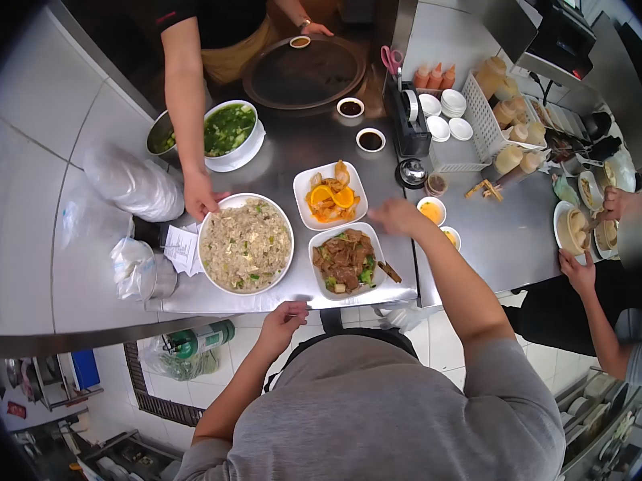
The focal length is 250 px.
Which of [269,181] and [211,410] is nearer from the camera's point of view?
[211,410]

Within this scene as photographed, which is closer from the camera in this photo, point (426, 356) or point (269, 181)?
point (269, 181)

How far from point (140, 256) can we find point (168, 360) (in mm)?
649

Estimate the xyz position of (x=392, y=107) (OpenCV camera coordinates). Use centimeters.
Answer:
(18.0, -34.7, 55.1)

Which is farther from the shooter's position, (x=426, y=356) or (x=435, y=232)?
(x=426, y=356)

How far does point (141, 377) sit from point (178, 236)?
1739 mm

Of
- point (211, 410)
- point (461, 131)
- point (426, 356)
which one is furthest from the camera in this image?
point (426, 356)

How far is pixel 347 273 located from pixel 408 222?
0.165 m

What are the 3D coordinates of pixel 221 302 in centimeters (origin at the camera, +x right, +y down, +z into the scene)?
(-24.8, 15.1, 56.1)

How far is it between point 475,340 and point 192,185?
59.8 centimetres

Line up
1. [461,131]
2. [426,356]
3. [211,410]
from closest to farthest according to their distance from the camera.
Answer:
[211,410]
[461,131]
[426,356]

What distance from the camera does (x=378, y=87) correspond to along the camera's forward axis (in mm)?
649

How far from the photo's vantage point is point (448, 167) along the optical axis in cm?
53.6

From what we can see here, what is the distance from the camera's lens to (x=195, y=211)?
49.4 centimetres

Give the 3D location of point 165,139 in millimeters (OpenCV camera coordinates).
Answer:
(-513, -329, 638)

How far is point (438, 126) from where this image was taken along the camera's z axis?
54.2 centimetres

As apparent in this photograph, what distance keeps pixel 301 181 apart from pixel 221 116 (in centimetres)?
30.7

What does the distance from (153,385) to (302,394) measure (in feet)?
6.226

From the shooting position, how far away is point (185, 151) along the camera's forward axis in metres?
0.448

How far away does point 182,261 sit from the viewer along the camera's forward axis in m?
0.535

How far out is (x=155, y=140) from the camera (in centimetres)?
60.3

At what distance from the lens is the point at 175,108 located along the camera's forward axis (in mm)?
429

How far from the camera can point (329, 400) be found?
0.207 metres
